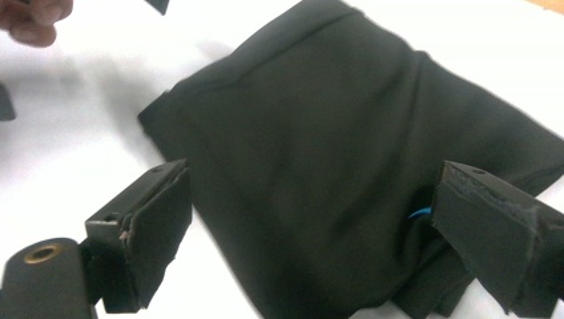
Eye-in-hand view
### The spot at <313, 157> is further than the spot at <523, 301> by how much?
0.102 m

### From this vantage point, how far off is the spot at <68, 103>?
0.246 m

### If I'm looking through this camera, how far away is the spot at <379, 45>?
0.200 m

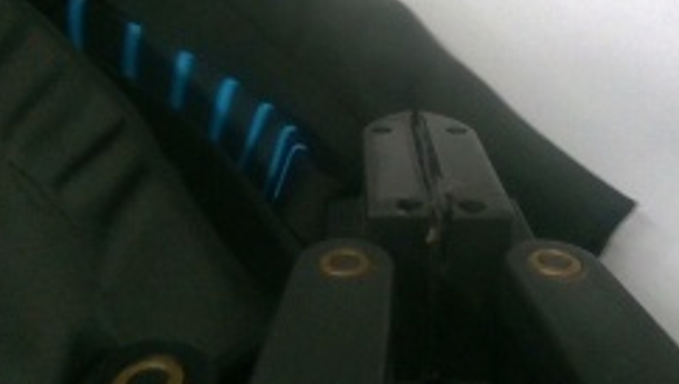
### The spot at <155, 220> is further than the spot at <436, 220> by how much?
0.062 m

### From this vantage point, how far off is the spot at <554, 270>?
0.070 m

### If I'm looking through this camera, how far away is the spot at <397, 12>?
0.137 m

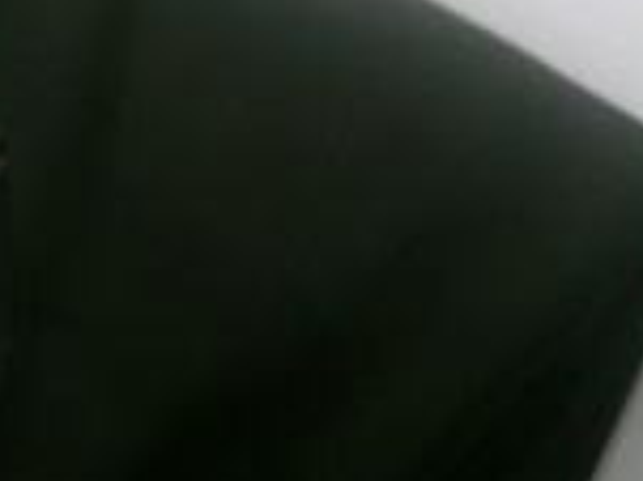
### From this vantage point, how far off is the spot at <530, 308>?
0.138 m

### If I'm looking through this camera, how far away is the spot at <57, 2>?
0.160 m

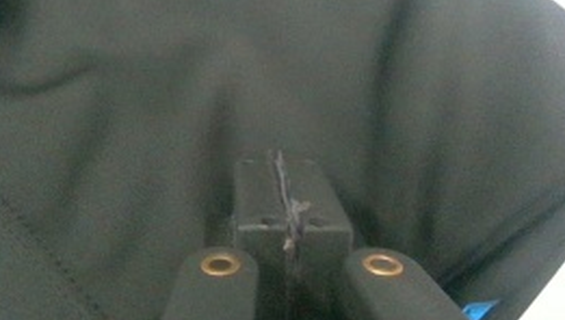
### From this vantage point, how far off is the spot at <304, 98>?
0.141 m

### If I'm looking through this camera, how far away is the spot at <319, 290>?
0.081 m

